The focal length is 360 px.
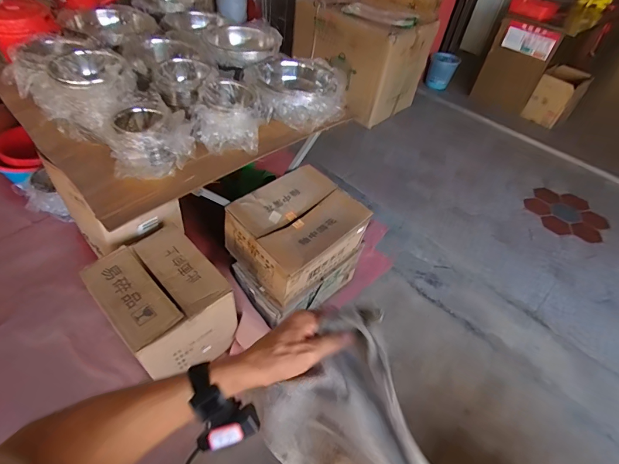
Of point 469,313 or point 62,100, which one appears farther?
point 469,313

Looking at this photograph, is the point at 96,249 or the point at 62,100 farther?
the point at 96,249

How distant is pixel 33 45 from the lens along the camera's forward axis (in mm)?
1288

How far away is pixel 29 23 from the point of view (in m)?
1.26

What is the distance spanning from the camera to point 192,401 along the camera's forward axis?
37.8 cm

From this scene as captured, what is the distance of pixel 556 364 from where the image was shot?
1570 mm

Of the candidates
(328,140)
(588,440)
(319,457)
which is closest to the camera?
(319,457)

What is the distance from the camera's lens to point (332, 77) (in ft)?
4.95

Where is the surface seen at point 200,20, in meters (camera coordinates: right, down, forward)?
(-0.601, -1.165, 1.934)

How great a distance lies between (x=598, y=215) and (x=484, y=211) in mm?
726

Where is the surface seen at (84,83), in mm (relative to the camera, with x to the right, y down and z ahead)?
(-726, -478, 1116)

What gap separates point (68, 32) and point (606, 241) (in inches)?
116.66

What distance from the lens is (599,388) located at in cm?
152.3

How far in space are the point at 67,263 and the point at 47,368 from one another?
0.47m

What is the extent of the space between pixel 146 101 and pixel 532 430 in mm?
1985

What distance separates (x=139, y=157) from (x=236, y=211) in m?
0.41

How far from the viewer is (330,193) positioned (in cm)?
153.2

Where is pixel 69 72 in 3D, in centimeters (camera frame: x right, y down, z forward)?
(-77.4, -51.5, 111.8)

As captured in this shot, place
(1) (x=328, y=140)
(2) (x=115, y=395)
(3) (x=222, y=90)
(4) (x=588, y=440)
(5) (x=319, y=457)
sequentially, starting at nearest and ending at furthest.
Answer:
(2) (x=115, y=395) → (5) (x=319, y=457) → (3) (x=222, y=90) → (4) (x=588, y=440) → (1) (x=328, y=140)

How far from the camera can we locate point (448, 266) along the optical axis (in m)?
1.96

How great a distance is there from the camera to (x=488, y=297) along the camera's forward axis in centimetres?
186.2

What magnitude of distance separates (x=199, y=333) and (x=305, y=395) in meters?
0.87

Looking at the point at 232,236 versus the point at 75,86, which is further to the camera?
the point at 232,236
